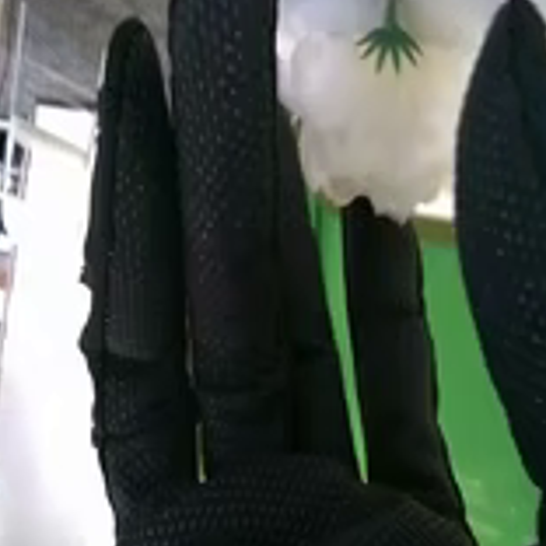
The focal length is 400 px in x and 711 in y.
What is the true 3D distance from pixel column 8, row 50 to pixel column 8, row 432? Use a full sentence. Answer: The 3D distance between pixel column 8, row 50 and pixel column 8, row 432 comes to 1531 mm.
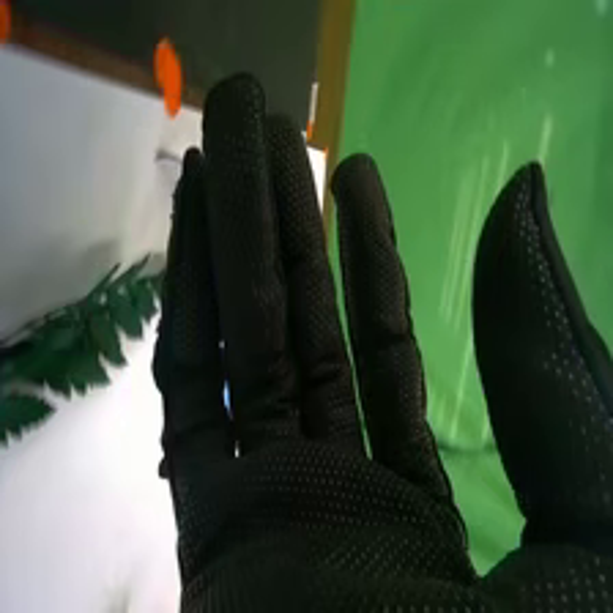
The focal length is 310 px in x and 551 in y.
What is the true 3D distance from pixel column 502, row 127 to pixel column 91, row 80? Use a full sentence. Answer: The 3D distance between pixel column 502, row 127 and pixel column 91, row 80 comes to 1292 mm.
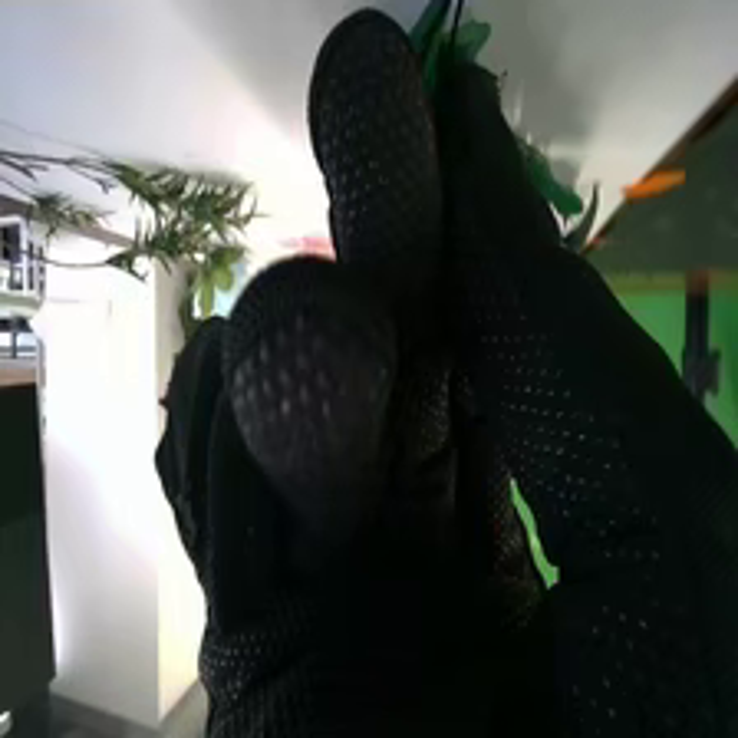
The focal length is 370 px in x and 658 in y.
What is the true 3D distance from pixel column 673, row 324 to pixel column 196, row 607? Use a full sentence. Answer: The 3D distance between pixel column 673, row 324 and pixel column 196, row 607 comes to 3492 mm.
